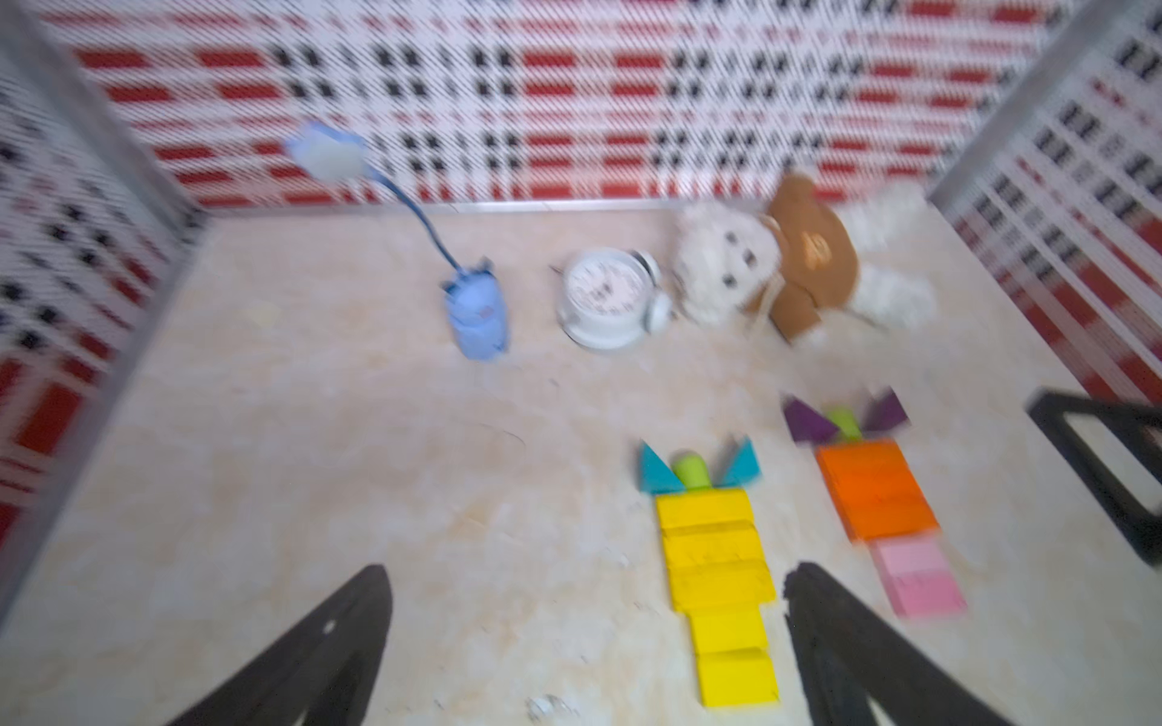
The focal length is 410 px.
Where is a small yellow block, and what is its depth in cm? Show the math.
Location: (736, 676)
Endpoints: (699, 683), (774, 673)
Size in pixels = √((774 - 699)² + (683 - 673)²) = 76 px
Actual size ≈ 6.0 cm
Depth = focal length · actual size / size in pixels = 410 · 6.0 / 76 = 32.4 cm
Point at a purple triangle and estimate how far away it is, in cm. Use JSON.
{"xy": [808, 425], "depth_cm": 42.2}
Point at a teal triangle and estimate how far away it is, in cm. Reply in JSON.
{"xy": [659, 480], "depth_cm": 38.2}
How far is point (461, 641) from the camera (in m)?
0.333
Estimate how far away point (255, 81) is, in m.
0.481
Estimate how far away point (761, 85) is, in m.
0.566
